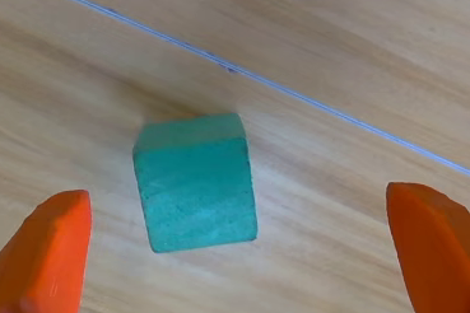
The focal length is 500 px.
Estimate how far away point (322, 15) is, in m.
0.198
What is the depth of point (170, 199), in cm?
17.9
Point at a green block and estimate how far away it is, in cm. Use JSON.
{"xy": [191, 162], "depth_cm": 17.5}
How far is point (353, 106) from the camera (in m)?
0.211
